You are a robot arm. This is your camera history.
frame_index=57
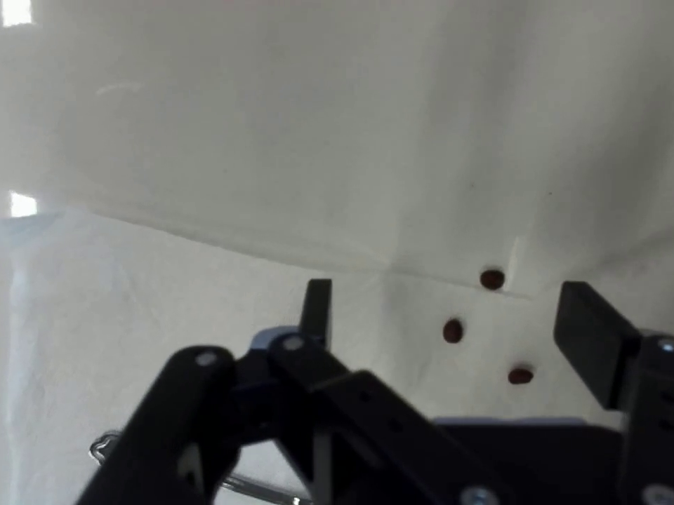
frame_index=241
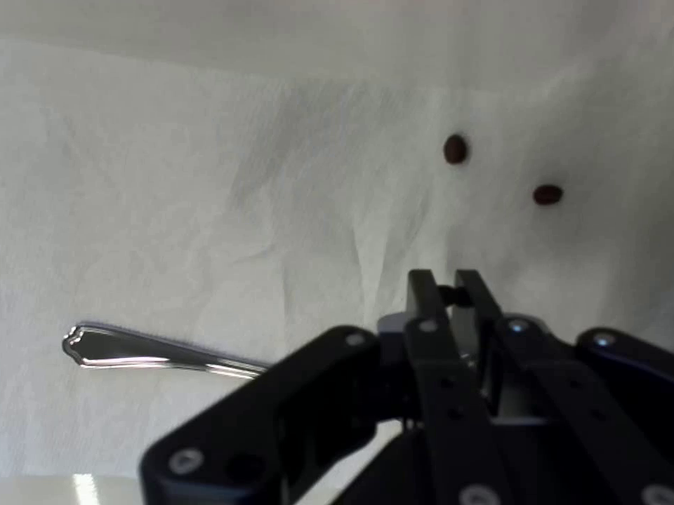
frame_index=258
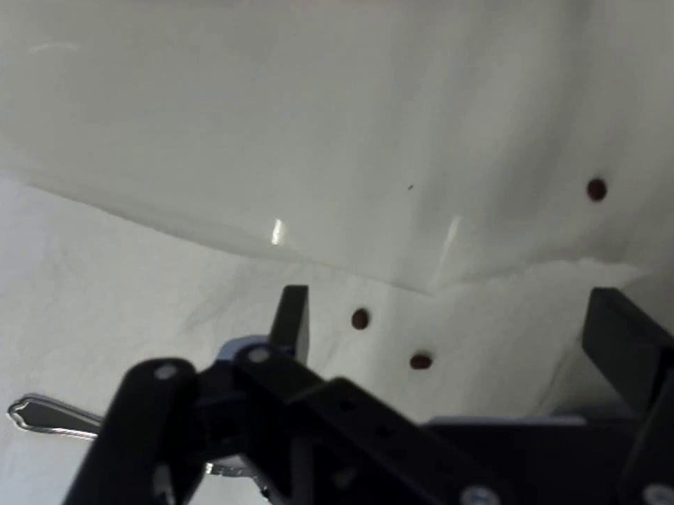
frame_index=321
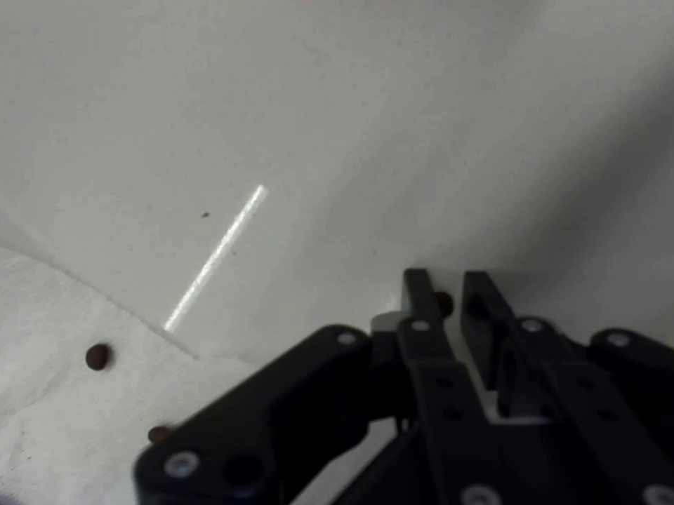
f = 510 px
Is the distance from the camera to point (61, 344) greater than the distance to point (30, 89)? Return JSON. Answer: {"estimate": true}
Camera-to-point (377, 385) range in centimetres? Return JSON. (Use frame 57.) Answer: {"estimate_cm": 10}
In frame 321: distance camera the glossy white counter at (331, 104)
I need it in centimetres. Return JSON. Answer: {"estimate_cm": 15}
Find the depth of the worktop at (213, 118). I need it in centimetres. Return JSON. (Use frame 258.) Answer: {"estimate_cm": 20}
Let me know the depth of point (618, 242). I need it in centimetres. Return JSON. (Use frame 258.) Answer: {"estimate_cm": 23}
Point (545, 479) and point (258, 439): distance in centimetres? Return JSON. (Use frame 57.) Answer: {"estimate_cm": 6}
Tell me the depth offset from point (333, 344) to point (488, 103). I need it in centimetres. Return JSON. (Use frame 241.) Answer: {"estimate_cm": 6}
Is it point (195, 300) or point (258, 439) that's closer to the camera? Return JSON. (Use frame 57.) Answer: {"estimate": "point (258, 439)"}
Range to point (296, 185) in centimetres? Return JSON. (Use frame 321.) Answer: {"estimate_cm": 16}
